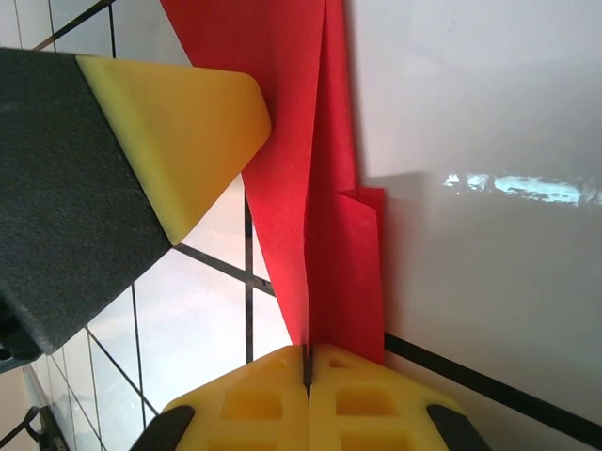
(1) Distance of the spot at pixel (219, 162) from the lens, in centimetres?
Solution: 7.6 cm
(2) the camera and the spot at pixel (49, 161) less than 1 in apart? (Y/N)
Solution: N
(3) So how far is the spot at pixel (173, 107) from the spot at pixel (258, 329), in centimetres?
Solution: 7.4 cm
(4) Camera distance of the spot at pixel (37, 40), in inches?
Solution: 10.1 in
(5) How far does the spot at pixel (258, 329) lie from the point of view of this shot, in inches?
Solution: 4.6 in
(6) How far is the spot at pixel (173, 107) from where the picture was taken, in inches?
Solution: 2.7 in
